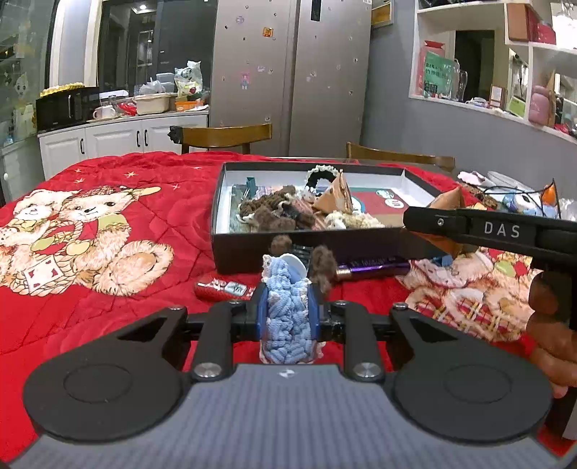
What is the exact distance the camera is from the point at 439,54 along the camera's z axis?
100.7 cm

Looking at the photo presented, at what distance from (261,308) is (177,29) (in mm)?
2373

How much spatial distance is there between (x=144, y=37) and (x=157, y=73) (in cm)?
37.6

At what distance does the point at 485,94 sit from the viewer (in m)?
2.05

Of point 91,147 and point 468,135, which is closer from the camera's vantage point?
point 468,135

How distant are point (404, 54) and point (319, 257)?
59.47 inches

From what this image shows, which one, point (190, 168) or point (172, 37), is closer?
point (190, 168)

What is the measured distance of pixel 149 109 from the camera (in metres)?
1.55

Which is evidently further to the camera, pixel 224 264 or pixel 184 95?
pixel 184 95

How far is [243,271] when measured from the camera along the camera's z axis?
0.761 feet

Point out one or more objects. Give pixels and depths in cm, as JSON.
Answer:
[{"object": "red bear-print quilt", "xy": [108, 260], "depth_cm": 22.2}]

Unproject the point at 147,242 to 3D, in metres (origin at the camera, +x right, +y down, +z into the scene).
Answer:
(-0.148, 0.017, 0.259)

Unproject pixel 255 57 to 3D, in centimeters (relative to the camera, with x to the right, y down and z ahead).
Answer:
(-16.9, -89.1, 122.1)

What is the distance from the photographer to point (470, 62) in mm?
2001

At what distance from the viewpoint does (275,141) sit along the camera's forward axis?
4.822ft

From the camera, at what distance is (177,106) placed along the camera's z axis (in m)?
1.67

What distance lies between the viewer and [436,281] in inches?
9.11

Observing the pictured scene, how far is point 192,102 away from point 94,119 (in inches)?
29.90
